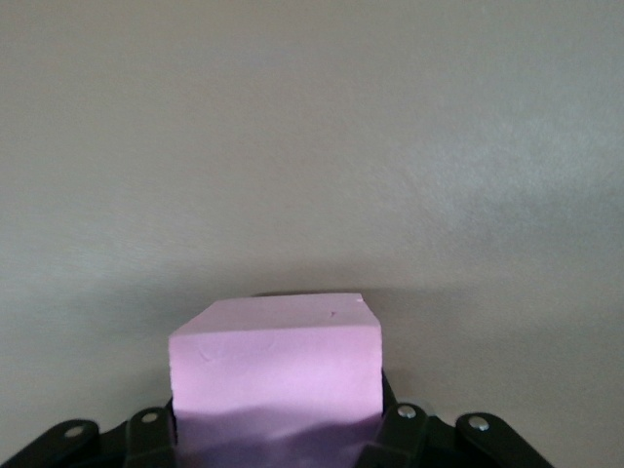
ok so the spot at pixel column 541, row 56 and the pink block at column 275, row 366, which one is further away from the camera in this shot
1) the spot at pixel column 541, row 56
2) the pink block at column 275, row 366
1
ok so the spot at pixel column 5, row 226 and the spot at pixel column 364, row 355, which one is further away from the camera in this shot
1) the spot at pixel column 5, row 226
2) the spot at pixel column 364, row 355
1
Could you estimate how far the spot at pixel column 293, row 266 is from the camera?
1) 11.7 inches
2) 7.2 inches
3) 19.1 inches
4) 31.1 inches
2
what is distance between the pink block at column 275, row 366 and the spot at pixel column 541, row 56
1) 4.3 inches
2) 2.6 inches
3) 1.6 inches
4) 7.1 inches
4
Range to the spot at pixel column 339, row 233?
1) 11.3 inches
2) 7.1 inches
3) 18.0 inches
2
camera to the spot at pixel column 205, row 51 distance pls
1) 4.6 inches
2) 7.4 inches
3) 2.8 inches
2
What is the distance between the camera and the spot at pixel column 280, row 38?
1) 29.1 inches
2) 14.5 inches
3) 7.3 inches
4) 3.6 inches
3
